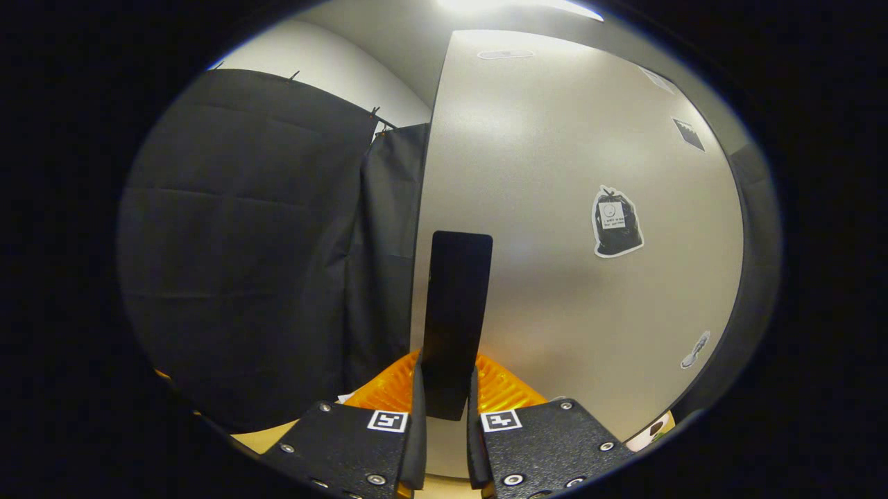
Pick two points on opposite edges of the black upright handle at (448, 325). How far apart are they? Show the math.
Actual size ~ 3.2 cm
Edges: (424, 323), (481, 329)
Apparent size = sqrt((481 - 424)**2 + (329 - 323)**2) = 57 px
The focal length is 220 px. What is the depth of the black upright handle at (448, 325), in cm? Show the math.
Distance from the camera = focal length * actual size / apparent size = 220 * 3.2 / 57 = 12.4 cm
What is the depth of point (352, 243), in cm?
85.9
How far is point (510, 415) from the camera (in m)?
0.06
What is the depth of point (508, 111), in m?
0.14
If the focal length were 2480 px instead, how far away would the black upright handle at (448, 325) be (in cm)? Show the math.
Distance from the camera = focal length * actual size / apparent size = 2480 * 3.2 / 57 = 139.2 cm
